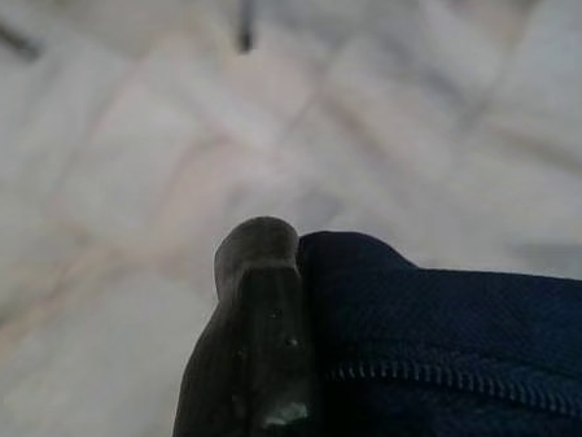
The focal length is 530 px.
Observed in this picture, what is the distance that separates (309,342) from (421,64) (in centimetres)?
100.5

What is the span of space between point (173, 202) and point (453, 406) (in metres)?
0.75

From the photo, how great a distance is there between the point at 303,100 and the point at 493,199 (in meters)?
0.36

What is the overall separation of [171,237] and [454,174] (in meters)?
0.49

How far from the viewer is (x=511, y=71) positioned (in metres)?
1.04

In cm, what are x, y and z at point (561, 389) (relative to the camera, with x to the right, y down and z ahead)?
(3.3, 2.1, 6.7)

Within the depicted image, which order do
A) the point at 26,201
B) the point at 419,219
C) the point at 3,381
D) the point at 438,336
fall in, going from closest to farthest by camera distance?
the point at 438,336 → the point at 3,381 → the point at 26,201 → the point at 419,219

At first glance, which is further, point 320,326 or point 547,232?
point 547,232

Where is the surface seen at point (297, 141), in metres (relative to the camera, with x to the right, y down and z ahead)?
(0.010, -0.126, 0.865)

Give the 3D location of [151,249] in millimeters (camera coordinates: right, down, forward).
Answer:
(-206, 46, 764)

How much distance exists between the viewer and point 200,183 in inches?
31.73

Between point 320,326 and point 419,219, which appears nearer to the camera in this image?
point 320,326

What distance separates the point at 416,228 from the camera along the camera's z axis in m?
0.86

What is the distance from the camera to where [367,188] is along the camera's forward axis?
866mm

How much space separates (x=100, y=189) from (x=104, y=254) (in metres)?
0.10

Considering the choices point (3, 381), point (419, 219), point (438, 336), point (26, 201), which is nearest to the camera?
point (438, 336)

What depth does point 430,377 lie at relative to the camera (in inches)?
2.59

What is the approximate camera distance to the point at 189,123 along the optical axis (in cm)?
83.0

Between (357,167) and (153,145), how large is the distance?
1.085 ft

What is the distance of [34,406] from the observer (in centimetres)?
64.4

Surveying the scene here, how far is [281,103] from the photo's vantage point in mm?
882

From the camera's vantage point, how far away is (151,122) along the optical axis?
0.82 meters

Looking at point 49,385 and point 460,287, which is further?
point 49,385
